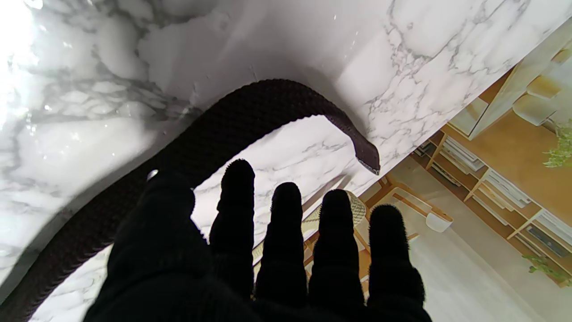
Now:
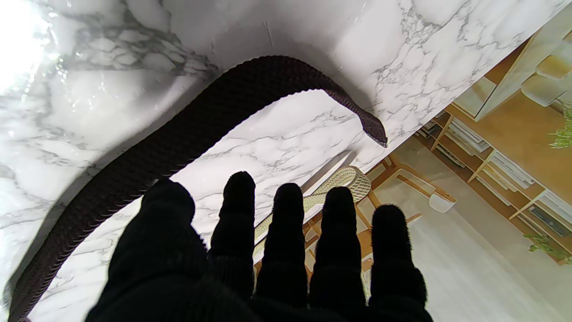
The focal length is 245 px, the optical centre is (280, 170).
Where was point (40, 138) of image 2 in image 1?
[10, 190]
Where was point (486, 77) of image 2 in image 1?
[479, 97]
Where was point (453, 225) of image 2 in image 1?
[451, 245]
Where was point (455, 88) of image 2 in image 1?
[448, 112]
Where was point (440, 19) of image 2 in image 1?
[430, 51]
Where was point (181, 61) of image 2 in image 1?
[161, 107]
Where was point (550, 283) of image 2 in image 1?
[551, 306]
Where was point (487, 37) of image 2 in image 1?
[477, 64]
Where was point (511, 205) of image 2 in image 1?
[509, 224]
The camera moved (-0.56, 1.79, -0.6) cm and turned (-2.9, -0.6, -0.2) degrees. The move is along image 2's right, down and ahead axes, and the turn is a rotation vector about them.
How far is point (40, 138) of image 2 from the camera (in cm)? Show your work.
In image 1: (10, 190)
Lens distortion: too large to triangulate
Depth by eye ≈ 11.2 cm
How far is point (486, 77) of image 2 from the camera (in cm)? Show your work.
In image 1: (479, 97)
Lens distortion: small
Corrected for the turn = (479, 97) rotated by (2.9, 0.6, 0.2) degrees = (487, 83)
Disparity in y = 83 − 77 = 6 px, too small to triangulate
Depth by eye ≈ 62.4 cm
